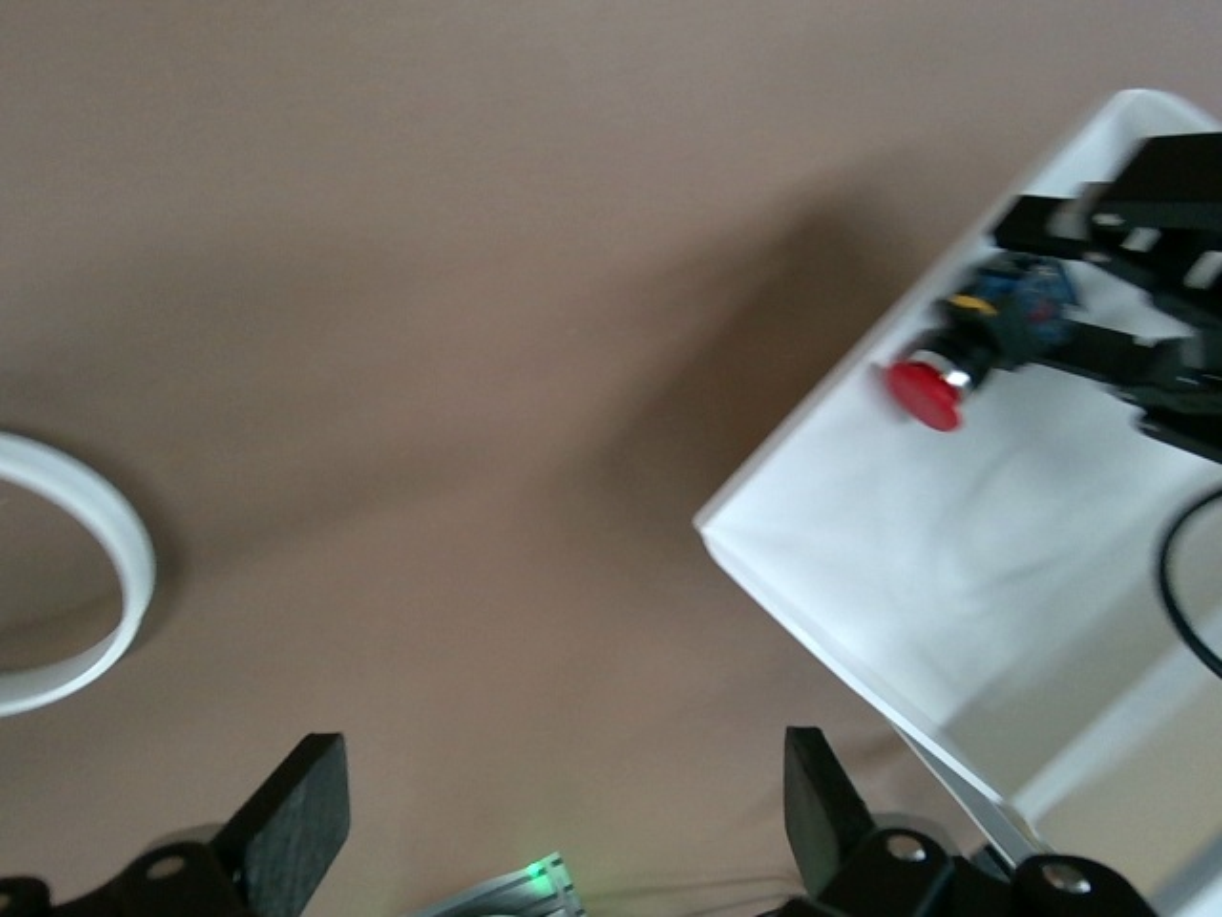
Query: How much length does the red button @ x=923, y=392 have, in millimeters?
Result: It measures roughly 35 millimeters.
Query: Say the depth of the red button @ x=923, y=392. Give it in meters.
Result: Around 0.292 meters.
